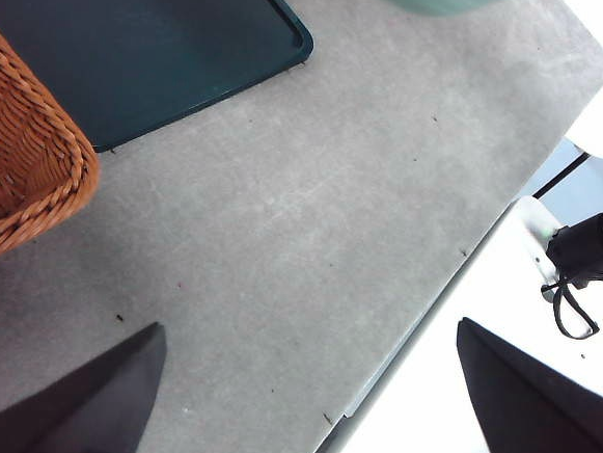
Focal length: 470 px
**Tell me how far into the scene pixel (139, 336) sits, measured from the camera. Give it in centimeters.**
I'd say 11.3cm.

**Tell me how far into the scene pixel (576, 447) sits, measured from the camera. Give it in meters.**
Looks like 0.074m.

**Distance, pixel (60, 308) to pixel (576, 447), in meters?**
Estimated: 0.294m.

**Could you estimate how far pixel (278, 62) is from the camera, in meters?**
0.450m, roughly.

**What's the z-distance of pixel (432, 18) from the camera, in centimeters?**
It's 61.1cm away.

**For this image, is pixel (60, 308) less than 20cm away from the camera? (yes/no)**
No

